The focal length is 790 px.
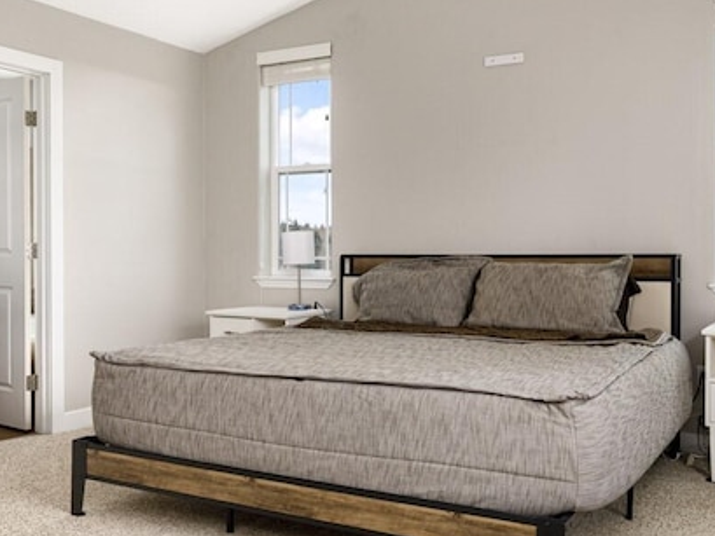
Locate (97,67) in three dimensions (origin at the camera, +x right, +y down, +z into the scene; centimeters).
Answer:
(-153, -118, 468)

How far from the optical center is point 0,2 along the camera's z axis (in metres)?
4.15

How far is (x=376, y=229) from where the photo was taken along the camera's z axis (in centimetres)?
477

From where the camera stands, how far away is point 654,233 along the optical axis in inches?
156

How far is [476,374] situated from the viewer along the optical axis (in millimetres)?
2495

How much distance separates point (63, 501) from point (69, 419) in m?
1.46

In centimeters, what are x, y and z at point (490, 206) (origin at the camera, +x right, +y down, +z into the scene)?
(74, -34, 439)

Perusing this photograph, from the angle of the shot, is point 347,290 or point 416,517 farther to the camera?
point 347,290

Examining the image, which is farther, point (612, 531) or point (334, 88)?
point (334, 88)

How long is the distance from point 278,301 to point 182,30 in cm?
183

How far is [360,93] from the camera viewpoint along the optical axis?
4.81 m

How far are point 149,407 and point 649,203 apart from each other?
261cm

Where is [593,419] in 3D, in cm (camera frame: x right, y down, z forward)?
(66, 42, 220)

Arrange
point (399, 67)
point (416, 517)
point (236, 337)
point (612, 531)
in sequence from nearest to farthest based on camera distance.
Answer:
point (416, 517), point (612, 531), point (236, 337), point (399, 67)

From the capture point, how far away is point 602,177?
408cm

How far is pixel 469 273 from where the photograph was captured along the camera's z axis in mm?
4070

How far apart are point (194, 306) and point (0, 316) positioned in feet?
4.00

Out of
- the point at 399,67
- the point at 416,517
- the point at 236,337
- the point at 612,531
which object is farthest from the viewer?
the point at 399,67

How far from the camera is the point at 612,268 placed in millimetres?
3698

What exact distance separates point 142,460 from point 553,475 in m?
1.50

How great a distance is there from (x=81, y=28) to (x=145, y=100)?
0.59 m

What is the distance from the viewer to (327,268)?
5032 mm

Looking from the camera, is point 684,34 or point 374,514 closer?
point 374,514
